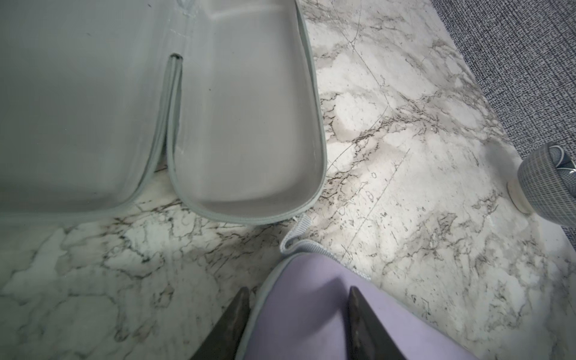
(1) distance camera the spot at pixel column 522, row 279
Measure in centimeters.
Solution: The camera is 21.9 centimeters from the spot at pixel column 522, row 279.
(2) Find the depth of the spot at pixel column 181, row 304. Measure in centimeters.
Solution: 9.1 centimeters from the camera.
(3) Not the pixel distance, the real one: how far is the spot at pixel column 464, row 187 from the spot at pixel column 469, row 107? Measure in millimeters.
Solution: My estimate is 155 millimeters.
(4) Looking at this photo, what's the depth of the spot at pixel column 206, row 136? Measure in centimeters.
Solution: The depth is 11.6 centimeters.
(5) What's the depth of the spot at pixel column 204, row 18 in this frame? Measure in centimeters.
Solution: I'd say 14.5 centimeters.
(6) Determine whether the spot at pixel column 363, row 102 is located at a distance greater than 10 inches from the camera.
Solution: no
